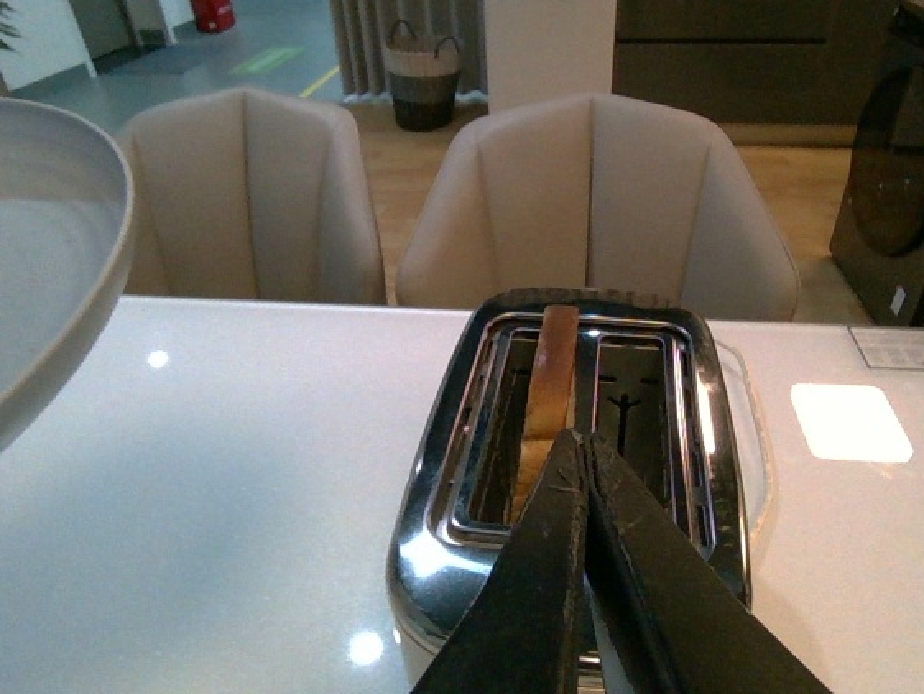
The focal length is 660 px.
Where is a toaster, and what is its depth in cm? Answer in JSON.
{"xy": [711, 400], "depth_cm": 34.5}
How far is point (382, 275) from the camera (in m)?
0.874
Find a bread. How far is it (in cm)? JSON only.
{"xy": [551, 374], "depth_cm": 31.7}
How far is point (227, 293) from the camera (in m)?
0.990
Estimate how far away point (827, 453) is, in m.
0.571
